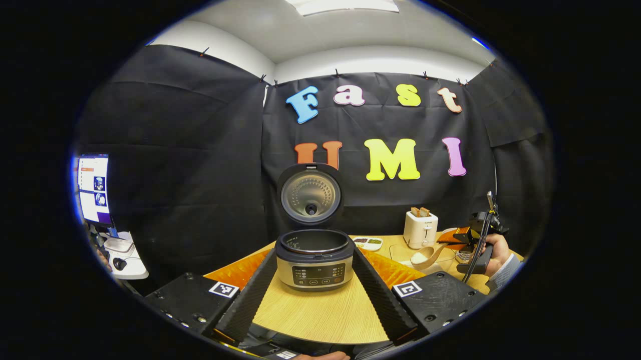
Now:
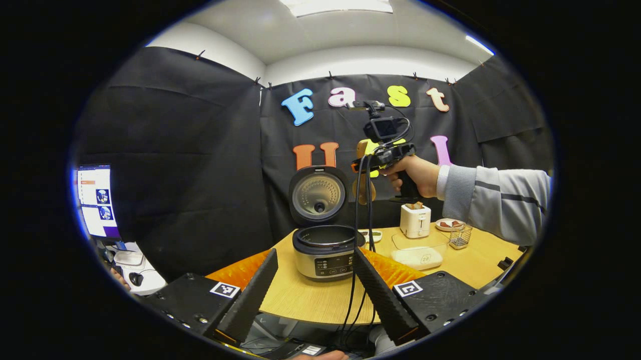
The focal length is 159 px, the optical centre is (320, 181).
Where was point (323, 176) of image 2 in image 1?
[316, 174]
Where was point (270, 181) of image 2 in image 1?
[269, 180]
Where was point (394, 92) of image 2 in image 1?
[403, 90]
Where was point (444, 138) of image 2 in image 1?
[457, 140]
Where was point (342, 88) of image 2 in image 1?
[348, 86]
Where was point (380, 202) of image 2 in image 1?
[383, 208]
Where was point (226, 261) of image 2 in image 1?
[220, 258]
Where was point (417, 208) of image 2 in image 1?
[423, 215]
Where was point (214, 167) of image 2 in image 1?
[212, 163]
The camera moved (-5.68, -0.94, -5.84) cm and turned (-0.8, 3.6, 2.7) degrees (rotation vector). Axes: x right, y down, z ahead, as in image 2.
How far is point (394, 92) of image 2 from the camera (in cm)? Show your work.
Same point in image 1: (403, 90)
Lens distortion: too large to triangulate
Estimated depth ~ 99.5 cm
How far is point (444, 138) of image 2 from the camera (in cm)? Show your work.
Same point in image 1: (457, 140)
Lens distortion: too large to triangulate
Estimated depth ~ 88.9 cm
